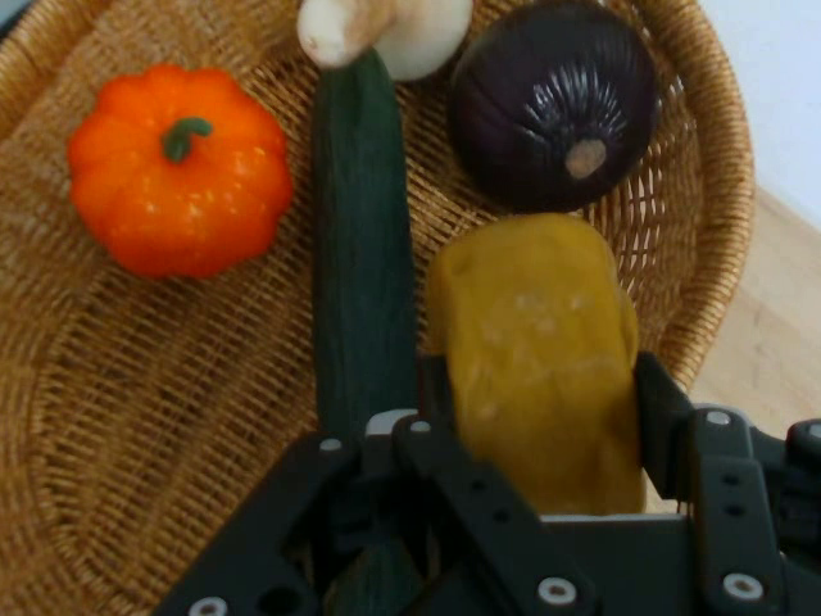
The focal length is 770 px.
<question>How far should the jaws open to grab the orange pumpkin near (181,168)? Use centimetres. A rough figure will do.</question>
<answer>8 centimetres</answer>
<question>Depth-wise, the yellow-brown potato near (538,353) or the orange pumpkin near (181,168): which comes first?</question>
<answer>the yellow-brown potato</answer>
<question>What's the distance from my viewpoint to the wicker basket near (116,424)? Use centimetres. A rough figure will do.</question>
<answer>32 centimetres</answer>
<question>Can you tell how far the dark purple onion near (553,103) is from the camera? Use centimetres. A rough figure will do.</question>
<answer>28 centimetres</answer>
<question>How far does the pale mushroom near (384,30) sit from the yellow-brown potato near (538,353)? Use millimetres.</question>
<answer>179 millimetres</answer>
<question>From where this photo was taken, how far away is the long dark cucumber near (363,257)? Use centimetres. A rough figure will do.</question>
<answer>27 centimetres</answer>
